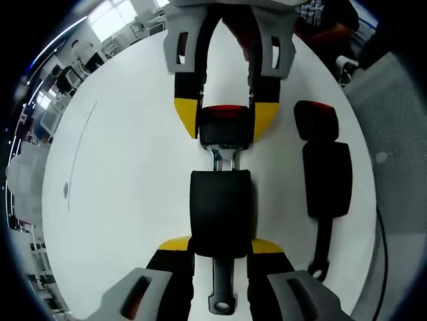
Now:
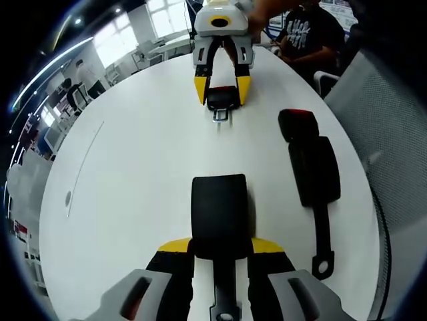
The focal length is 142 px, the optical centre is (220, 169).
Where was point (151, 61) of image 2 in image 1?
[151, 30]
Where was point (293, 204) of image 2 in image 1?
[299, 209]
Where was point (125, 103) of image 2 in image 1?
[120, 79]
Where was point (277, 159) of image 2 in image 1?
[288, 156]
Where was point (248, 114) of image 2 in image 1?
hidden
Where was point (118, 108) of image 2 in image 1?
[113, 85]
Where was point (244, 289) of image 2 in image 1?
[242, 286]
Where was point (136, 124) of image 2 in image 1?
[131, 103]
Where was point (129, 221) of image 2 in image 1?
[127, 215]
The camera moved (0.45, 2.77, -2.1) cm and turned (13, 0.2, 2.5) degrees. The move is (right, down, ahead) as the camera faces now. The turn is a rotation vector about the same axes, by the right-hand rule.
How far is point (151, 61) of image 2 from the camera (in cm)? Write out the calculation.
Match in image 1: (151, 30)
Lens distortion: too large to triangulate
Estimated depth: about 140.0 cm
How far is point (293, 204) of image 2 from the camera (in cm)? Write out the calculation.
Match in image 1: (299, 209)
Lens distortion: too large to triangulate
Estimated depth: about 13.9 cm
